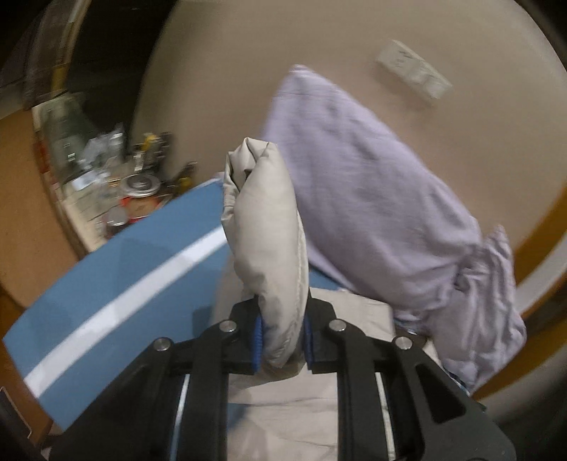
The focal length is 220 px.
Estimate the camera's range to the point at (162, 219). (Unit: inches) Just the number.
13.3
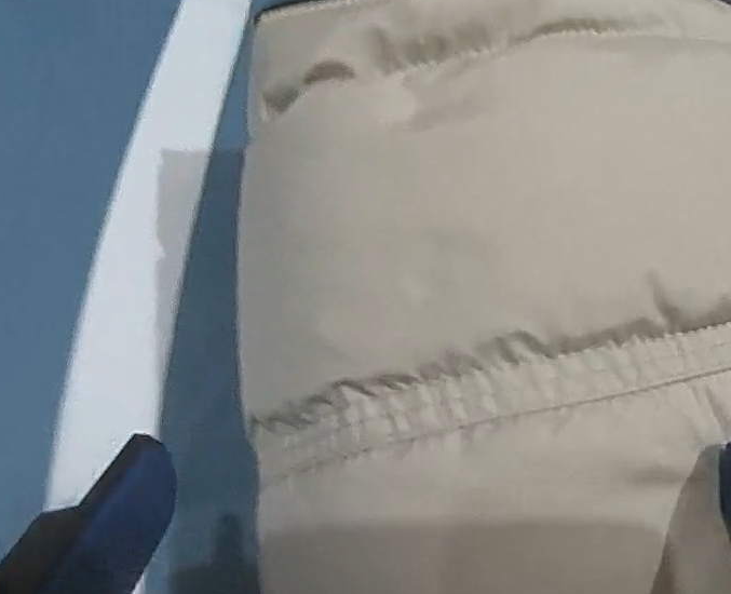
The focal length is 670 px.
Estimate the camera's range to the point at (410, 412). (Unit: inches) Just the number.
4.5
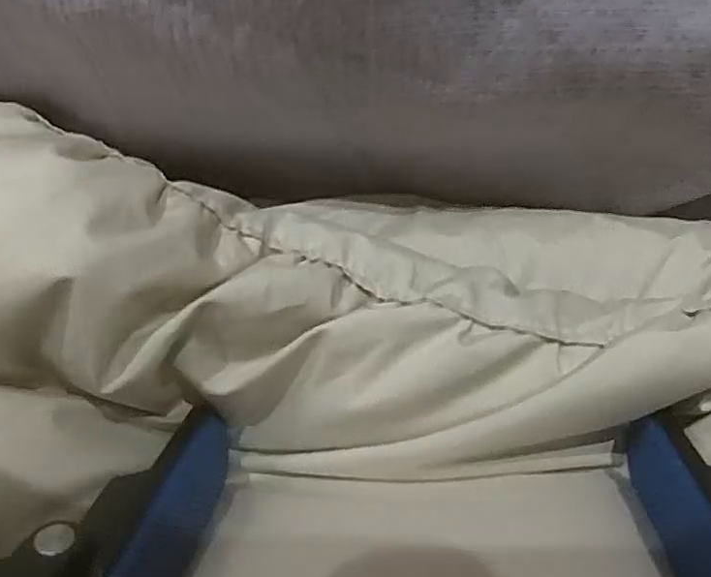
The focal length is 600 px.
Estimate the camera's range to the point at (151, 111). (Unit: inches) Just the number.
4.1
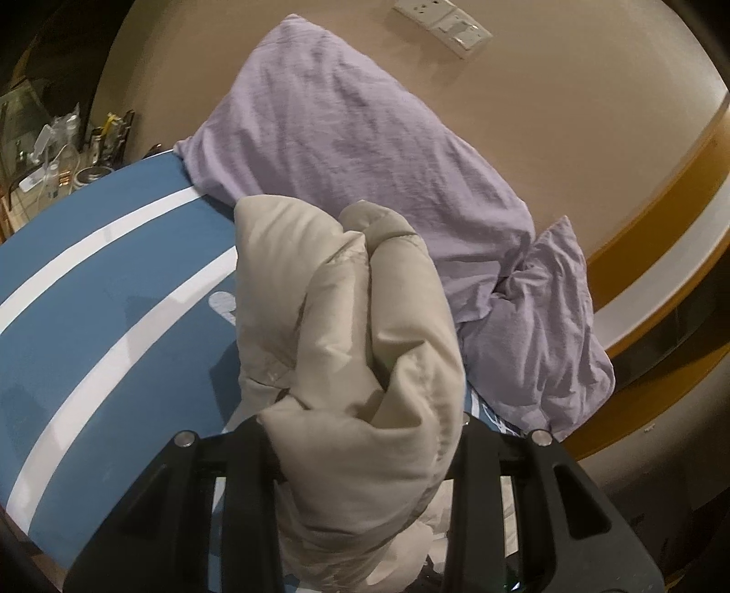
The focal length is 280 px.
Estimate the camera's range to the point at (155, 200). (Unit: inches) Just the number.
11.6
